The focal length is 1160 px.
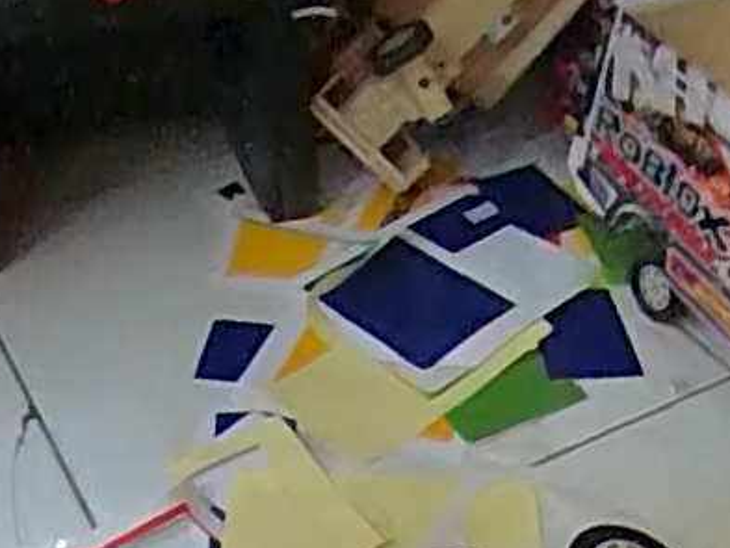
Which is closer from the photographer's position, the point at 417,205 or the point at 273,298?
the point at 273,298

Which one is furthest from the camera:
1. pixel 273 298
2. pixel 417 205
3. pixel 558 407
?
pixel 417 205

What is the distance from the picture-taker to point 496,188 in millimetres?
895

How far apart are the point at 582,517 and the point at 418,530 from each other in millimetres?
91

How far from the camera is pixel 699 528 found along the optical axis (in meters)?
0.640

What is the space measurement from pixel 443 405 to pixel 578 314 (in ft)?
0.412

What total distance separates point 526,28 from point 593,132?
16.4 cm

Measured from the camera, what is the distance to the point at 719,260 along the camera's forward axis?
694 millimetres

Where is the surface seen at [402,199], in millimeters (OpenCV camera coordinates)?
(28, -55, 870)

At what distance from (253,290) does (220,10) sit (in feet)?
0.632

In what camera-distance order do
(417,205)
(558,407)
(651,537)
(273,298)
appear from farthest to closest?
1. (417,205)
2. (273,298)
3. (558,407)
4. (651,537)

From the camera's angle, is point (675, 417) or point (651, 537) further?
point (675, 417)

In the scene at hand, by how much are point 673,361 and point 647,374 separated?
2.4cm

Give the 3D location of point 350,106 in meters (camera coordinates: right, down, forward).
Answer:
(-0.011, -0.119, 0.833)

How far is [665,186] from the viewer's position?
2.369 feet

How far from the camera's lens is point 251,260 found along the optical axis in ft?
2.722

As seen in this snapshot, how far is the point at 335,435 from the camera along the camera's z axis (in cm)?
69.1

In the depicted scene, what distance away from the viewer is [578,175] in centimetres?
79.4

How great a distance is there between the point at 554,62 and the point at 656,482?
0.363m

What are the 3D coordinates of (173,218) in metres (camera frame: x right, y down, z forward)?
(-0.151, -0.044, 0.914)

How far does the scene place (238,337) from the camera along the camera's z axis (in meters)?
0.766

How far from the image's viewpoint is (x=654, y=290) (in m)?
0.781

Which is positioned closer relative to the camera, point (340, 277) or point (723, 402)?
point (723, 402)
